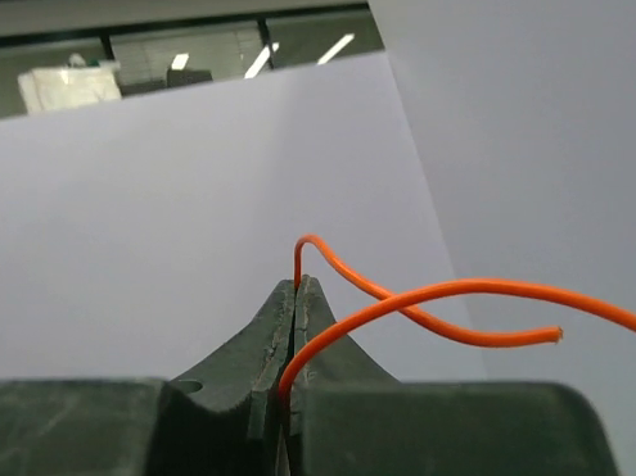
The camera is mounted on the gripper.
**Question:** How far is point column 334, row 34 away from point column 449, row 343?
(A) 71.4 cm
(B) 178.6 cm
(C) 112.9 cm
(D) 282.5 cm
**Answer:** (D)

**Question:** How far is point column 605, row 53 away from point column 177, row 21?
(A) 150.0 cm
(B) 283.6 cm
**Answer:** (B)

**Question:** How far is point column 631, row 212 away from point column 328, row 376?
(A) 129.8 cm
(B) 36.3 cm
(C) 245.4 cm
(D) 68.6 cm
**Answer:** (D)

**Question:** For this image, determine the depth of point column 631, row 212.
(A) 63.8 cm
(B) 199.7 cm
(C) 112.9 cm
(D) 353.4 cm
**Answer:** (A)

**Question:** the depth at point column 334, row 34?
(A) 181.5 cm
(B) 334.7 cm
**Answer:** (B)

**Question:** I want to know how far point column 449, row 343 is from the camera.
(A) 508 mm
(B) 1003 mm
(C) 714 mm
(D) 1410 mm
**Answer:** (B)

